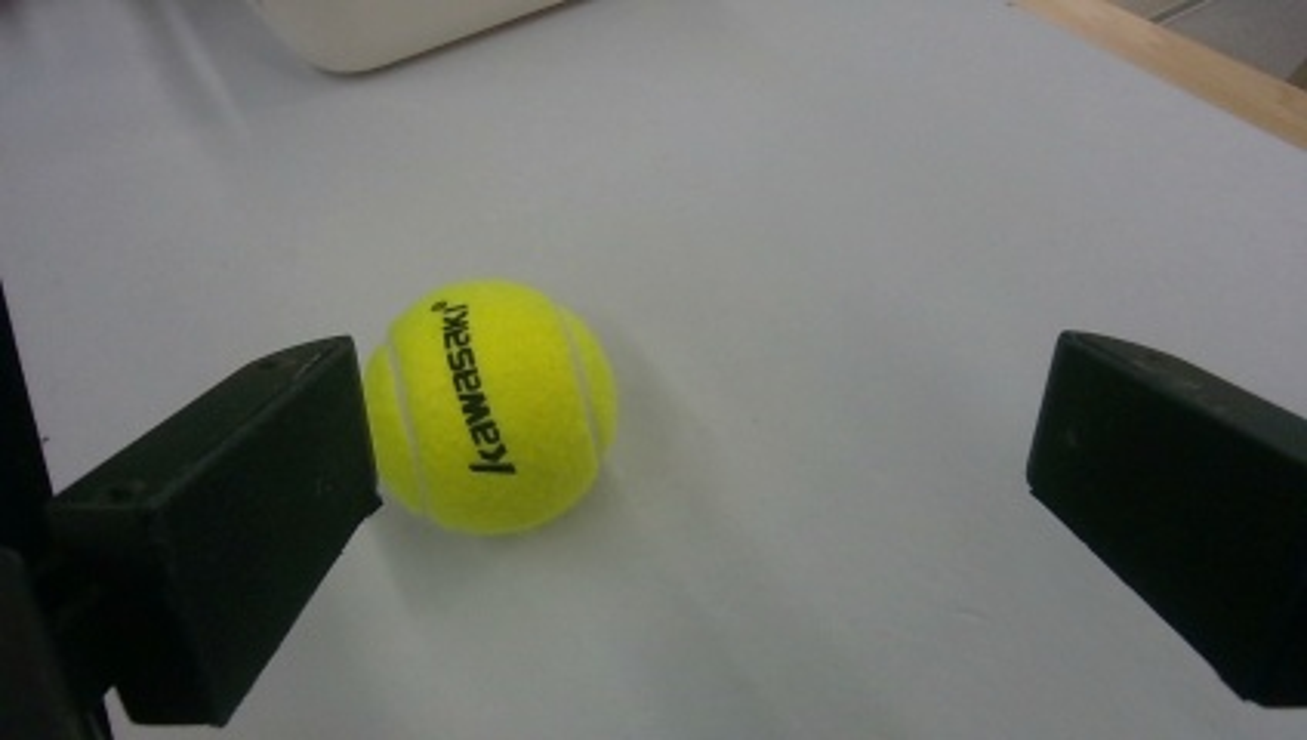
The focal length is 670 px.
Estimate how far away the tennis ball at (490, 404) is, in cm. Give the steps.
True span ≈ 6.1 cm
Edge pixels: (490, 282), (490, 531)
Span in the image = 531 − 282 = 249 px
Depth = focal length × true span / span in the image = 670 × 6.1 / 249 = 16.4 cm
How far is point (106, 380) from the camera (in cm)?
22.4
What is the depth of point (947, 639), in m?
0.180
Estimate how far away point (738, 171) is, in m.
0.294
